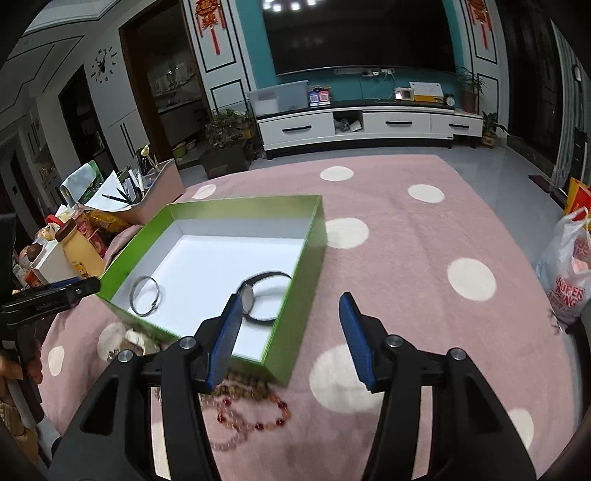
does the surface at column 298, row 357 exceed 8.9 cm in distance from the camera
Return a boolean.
True
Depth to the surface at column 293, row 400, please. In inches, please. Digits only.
6.4
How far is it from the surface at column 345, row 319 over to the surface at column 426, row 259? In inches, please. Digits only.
8.2
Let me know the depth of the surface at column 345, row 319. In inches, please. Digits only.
4.0
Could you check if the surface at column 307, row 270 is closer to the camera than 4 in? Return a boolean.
False
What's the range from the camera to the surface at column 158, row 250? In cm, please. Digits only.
33.9
